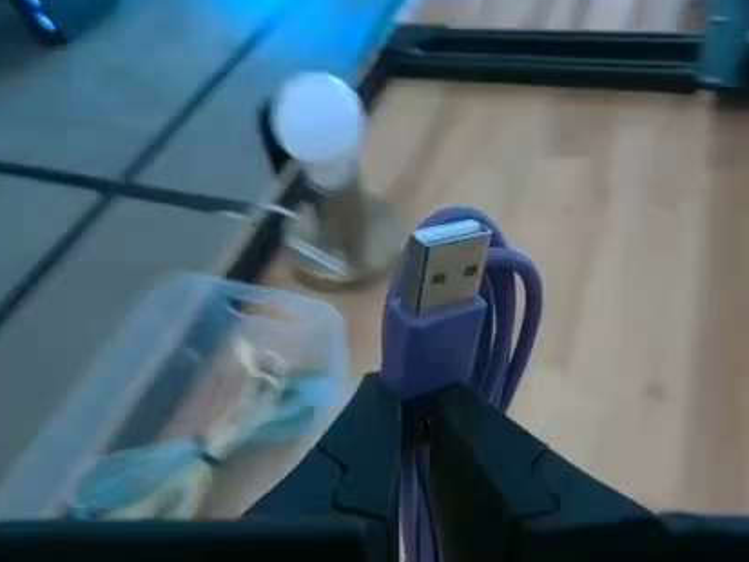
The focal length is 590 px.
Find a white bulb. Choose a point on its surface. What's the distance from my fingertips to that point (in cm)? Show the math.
Where the fingertips would meet: at (415, 405), depth ≈ 11.0 cm
White bulb: at (318, 109), depth ≈ 37.1 cm
Ahead = object depth - fingertip depth = 37.1 - 11.0 = 26.1 cm
Right of the fingertips ≈ -3.7 cm
Down from the fingertips ≈ -14.1 cm
Straight-line distance = √(ahead² + right² + down²) = √(26.1² + (-3.7)² + (-14.1)²) = 29.9 cm
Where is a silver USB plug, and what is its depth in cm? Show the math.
Location: (443, 263)
Edges: (435, 309), (452, 223)
Size in the image = √((452 - 435)² + (309 - 223)²) = 88 px
Actual size ≈ 1.3 cm
Depth = focal length × actual size / size in the image = 590 × 1.3 / 88 = 8.7 cm
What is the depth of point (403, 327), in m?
0.091
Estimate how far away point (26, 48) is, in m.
3.205
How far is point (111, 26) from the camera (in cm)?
316.6
